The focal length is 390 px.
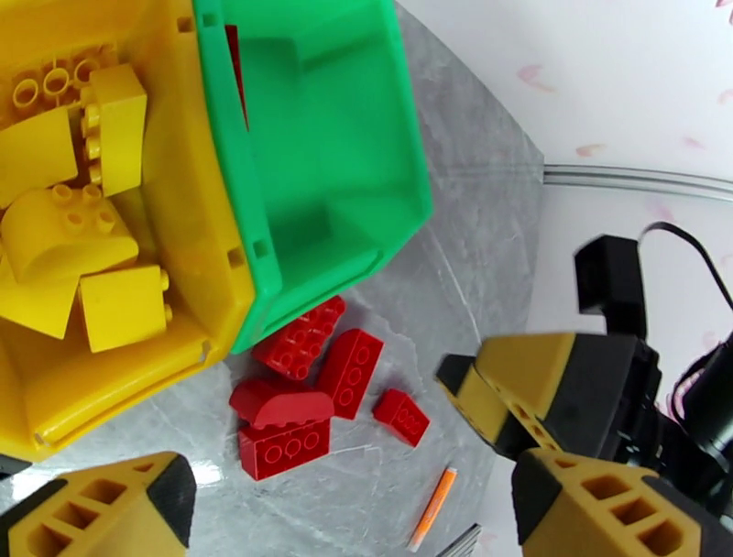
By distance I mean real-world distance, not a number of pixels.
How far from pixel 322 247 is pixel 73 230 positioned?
0.161 metres

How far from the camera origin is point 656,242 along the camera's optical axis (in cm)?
50.3

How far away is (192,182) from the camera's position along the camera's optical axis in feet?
0.399

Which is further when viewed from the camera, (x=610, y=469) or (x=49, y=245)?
(x=49, y=245)

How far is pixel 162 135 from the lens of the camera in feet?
0.405

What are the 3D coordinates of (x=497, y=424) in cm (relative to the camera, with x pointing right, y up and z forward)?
(8.9, -8.6, 21.9)

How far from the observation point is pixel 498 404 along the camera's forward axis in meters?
0.223

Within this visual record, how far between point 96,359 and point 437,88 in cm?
36.3

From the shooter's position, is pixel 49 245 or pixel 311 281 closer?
pixel 49 245

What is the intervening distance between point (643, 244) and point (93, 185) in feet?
2.389

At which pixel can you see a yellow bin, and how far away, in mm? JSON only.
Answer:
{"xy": [196, 229], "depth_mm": 132}

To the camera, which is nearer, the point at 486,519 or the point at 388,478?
the point at 388,478

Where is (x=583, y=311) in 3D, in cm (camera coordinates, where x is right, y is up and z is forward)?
(14.5, -1.6, 21.4)

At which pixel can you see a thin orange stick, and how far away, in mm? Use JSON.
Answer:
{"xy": [433, 506], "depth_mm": 445}

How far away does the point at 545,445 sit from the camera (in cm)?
13.7

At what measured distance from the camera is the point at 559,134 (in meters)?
0.489

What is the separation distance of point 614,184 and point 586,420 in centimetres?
61.1

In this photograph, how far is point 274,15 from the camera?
0.164m

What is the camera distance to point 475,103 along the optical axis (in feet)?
1.301
